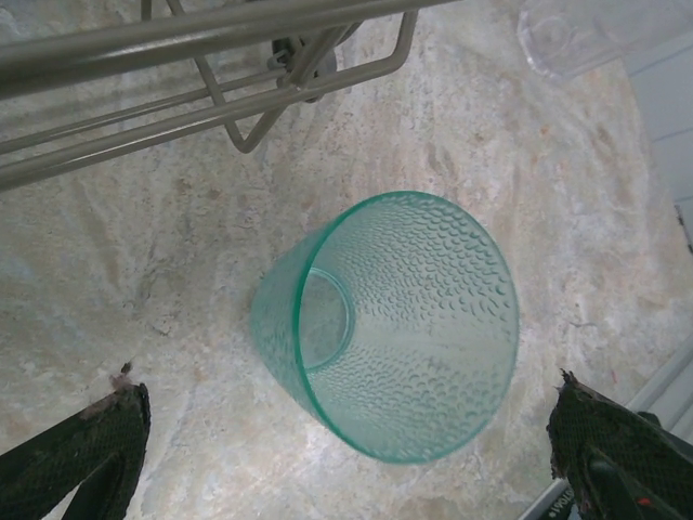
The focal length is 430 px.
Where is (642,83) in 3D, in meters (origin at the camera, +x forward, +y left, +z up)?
(0.403, -0.286, 0.171)

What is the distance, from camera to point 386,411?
0.154 m

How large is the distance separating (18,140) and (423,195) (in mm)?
158

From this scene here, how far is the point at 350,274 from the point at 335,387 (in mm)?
53

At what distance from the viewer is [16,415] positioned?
0.509 feet

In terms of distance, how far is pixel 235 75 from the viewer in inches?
8.08

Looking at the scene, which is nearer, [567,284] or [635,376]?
[567,284]

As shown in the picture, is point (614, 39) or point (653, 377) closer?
point (614, 39)

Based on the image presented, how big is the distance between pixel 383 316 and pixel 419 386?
0.047m

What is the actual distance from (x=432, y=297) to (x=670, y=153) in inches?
15.55

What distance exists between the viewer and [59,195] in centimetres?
16.8

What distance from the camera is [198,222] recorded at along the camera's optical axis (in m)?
0.191

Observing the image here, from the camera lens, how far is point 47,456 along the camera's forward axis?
0.064m

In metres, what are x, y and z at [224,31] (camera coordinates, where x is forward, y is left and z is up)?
(0.064, 0.018, 0.035)

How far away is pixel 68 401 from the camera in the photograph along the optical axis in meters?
0.163

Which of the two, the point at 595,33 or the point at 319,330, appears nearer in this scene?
the point at 319,330

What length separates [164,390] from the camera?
178 mm
